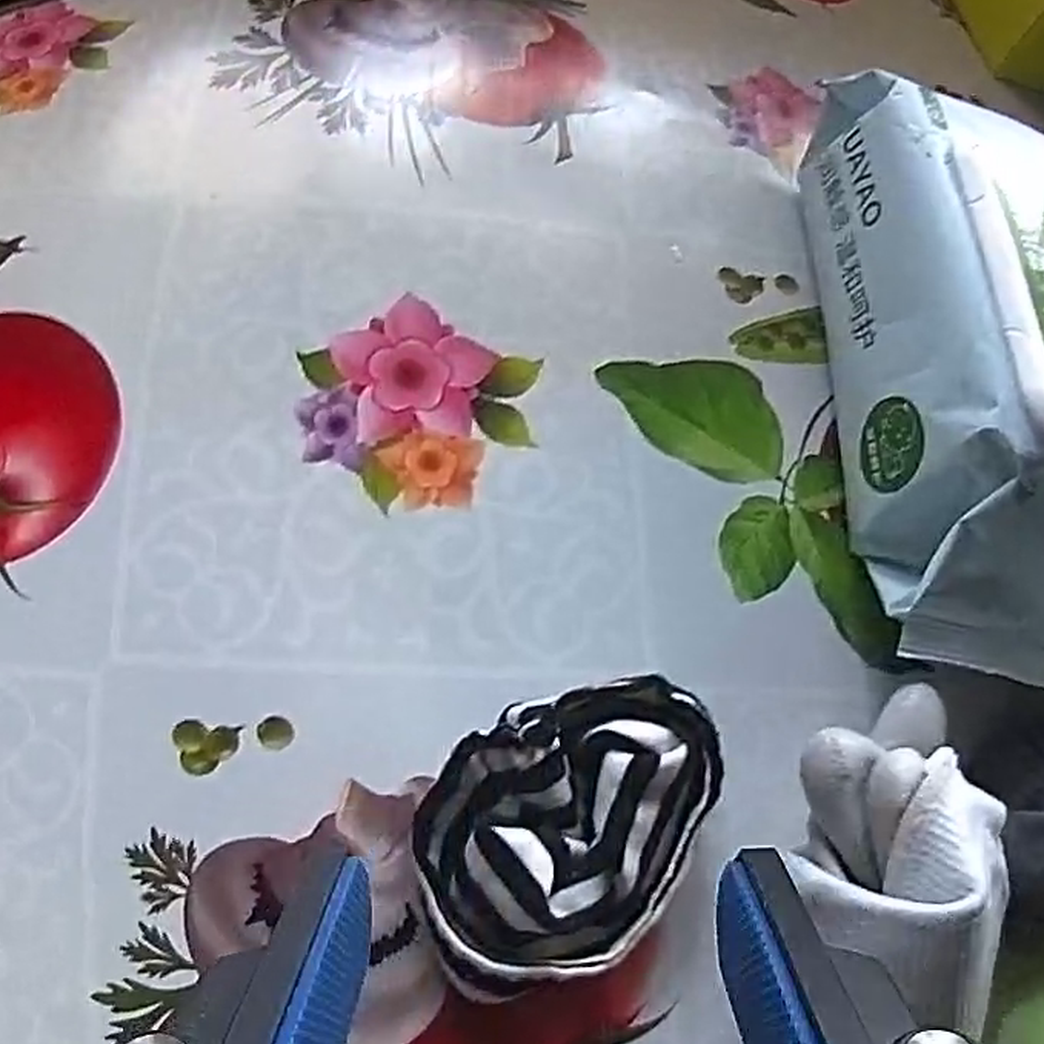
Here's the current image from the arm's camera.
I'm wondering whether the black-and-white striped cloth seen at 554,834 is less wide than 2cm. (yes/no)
No
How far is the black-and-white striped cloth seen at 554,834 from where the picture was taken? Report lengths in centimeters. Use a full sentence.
The distance from the camera to the black-and-white striped cloth seen at 554,834 comes out to 17.9cm.
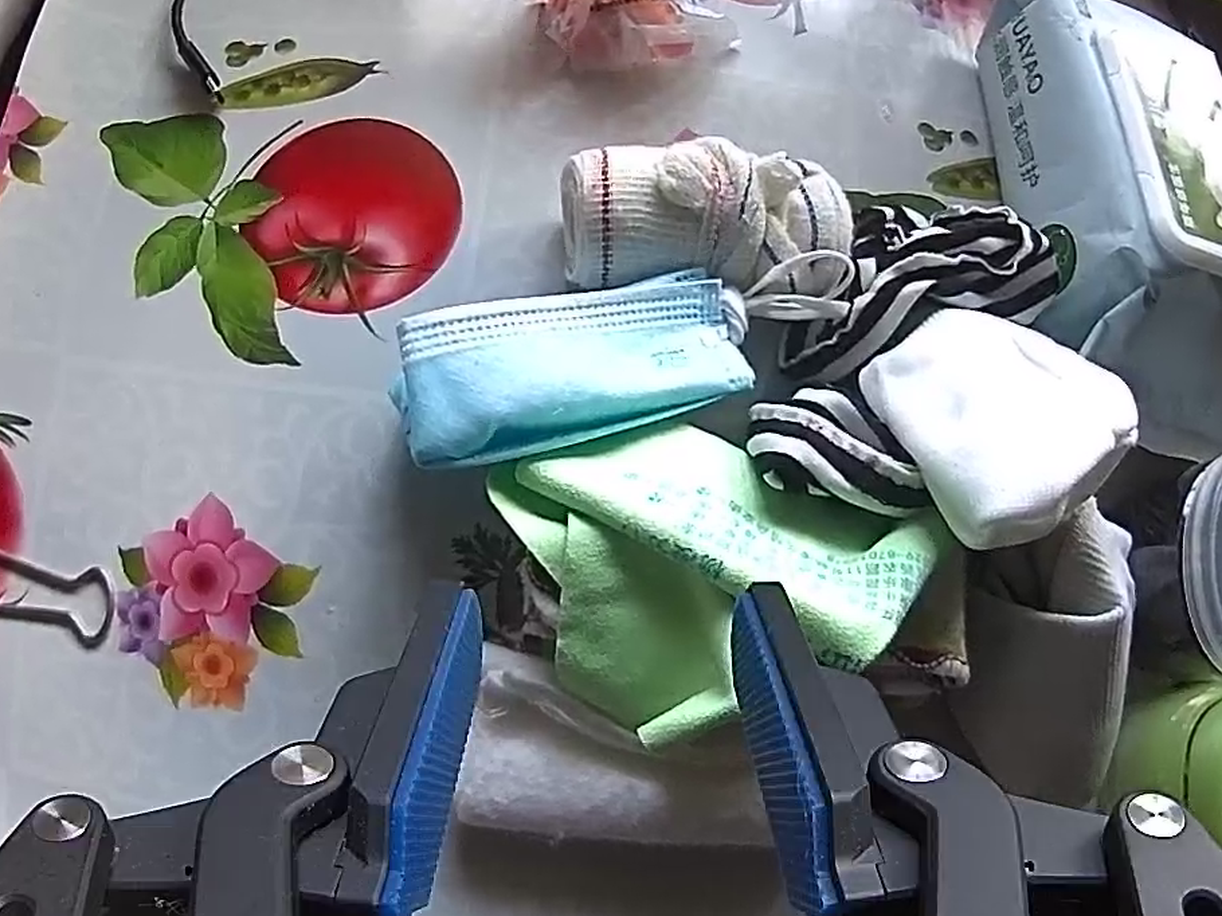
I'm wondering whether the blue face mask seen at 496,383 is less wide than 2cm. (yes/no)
No
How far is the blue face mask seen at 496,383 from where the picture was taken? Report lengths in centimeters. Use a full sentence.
The distance from the camera to the blue face mask seen at 496,383 comes out to 17.8cm.
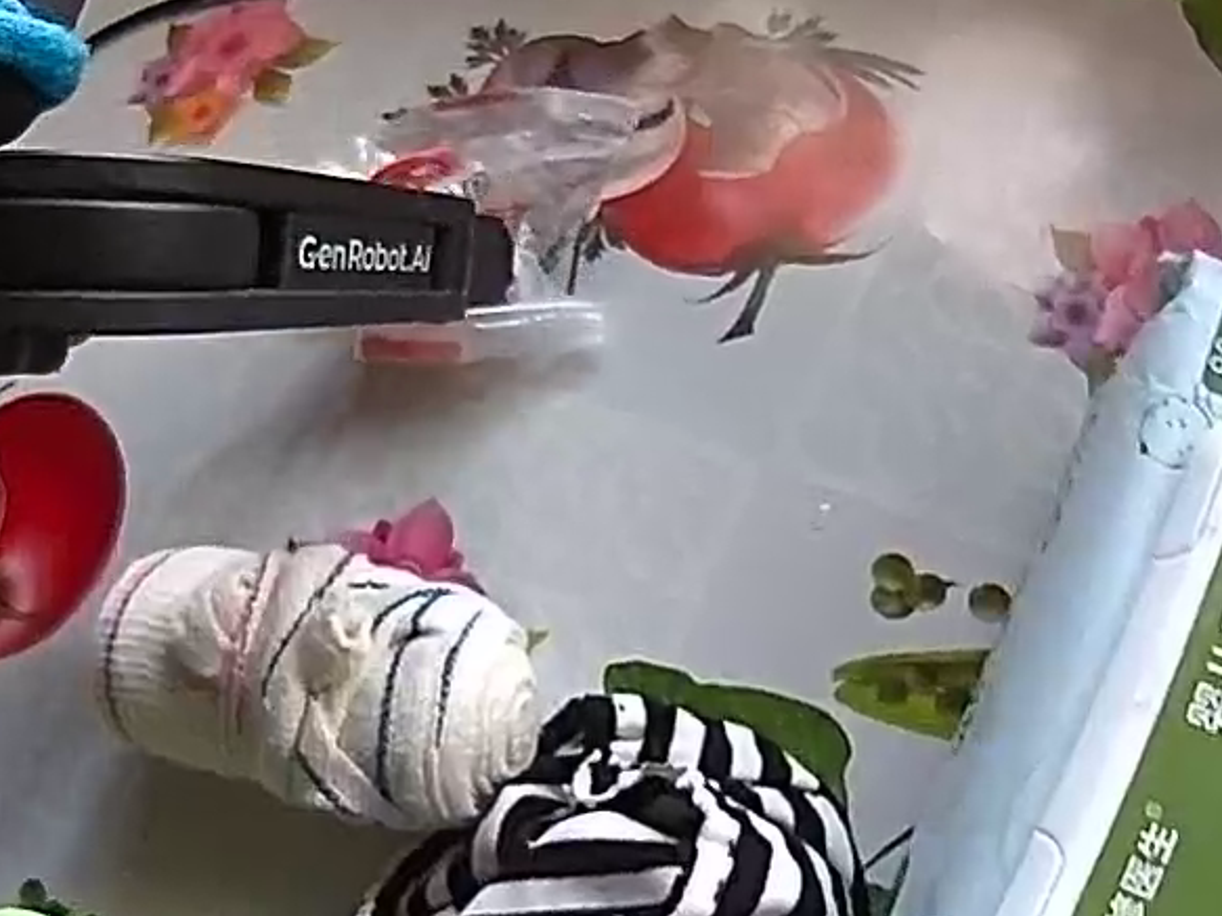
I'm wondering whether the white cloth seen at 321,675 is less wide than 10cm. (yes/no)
Yes
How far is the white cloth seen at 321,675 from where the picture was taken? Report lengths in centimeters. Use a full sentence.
The distance from the camera to the white cloth seen at 321,675 comes out to 20.5cm.
